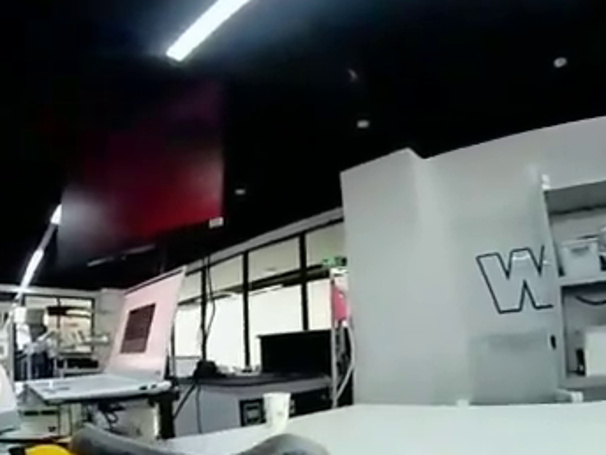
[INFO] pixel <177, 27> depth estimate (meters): 1.98
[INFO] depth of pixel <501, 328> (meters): 2.36
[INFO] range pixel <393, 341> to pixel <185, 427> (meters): 1.69
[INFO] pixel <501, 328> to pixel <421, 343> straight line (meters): 0.61
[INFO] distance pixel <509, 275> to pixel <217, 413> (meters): 2.30
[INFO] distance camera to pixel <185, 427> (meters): 2.32
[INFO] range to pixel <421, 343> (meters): 2.50
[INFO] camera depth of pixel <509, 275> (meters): 2.42
